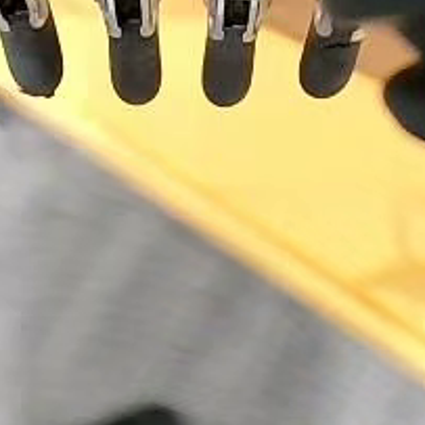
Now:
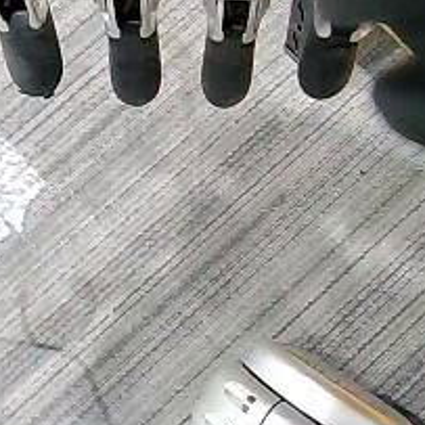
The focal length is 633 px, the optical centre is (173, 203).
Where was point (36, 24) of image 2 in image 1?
on the gripper
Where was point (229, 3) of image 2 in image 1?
on the gripper
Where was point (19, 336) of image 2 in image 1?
out of view
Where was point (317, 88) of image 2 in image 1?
on the gripper
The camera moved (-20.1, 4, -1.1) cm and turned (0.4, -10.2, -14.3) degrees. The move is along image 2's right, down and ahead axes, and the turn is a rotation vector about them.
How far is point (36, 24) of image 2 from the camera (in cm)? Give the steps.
Match in image 1: it moves with the camera, so can't triangulate
Estimated depth ≈ 15.1 cm
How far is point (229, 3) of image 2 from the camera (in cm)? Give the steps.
Match in image 1: it moves with the camera, so can't triangulate
Estimated depth ≈ 15.3 cm
